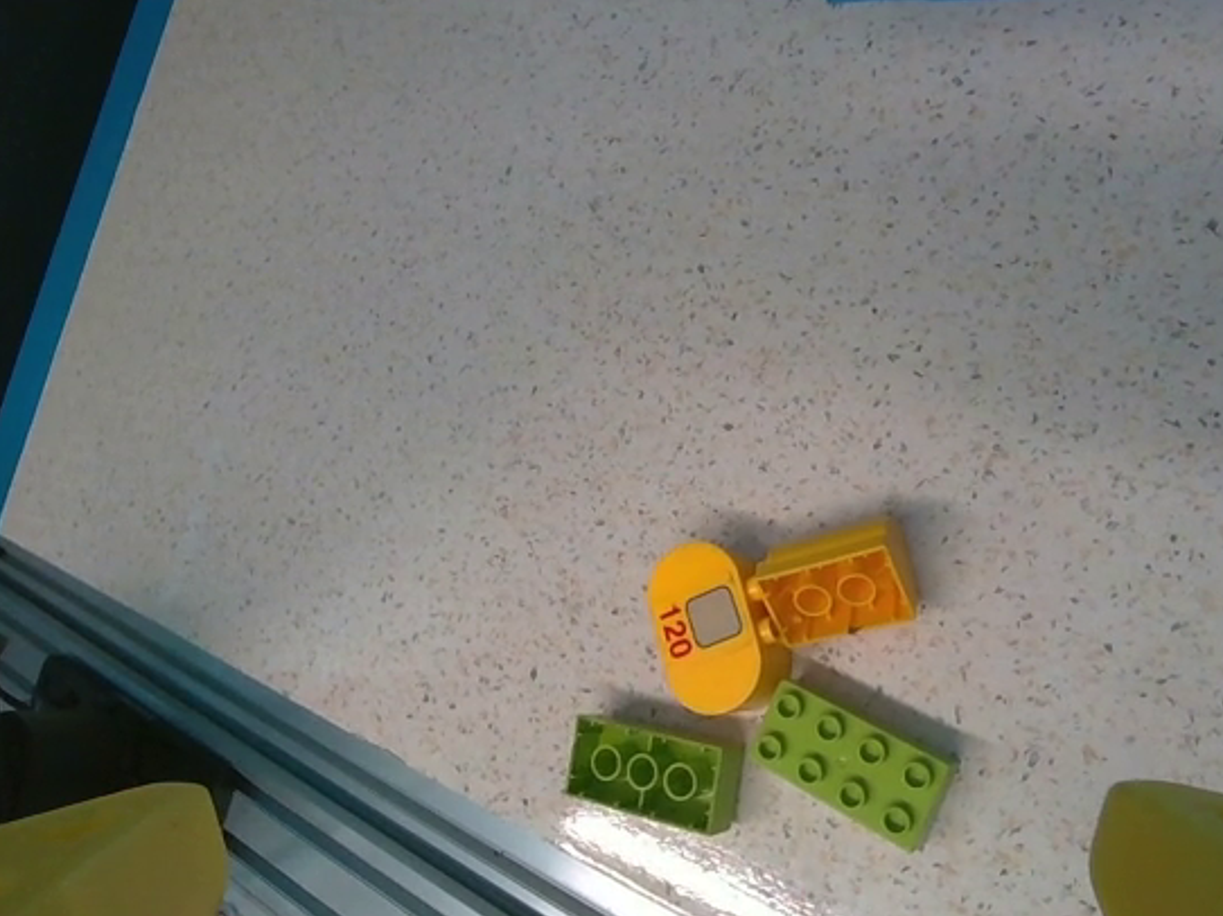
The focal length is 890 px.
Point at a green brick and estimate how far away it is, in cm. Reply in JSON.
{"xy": [856, 765], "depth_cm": 29.6}
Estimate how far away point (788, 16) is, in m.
0.389
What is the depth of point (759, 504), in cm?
35.2
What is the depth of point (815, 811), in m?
0.319
